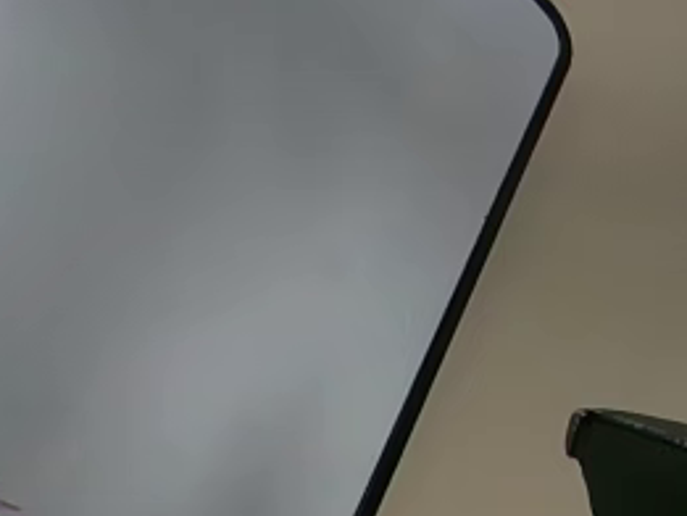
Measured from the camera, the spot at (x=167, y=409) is 191 mm away.
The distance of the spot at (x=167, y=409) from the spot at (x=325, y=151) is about 76 mm.
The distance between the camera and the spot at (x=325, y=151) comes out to 240 mm.
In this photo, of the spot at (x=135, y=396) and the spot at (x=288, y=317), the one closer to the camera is the spot at (x=135, y=396).
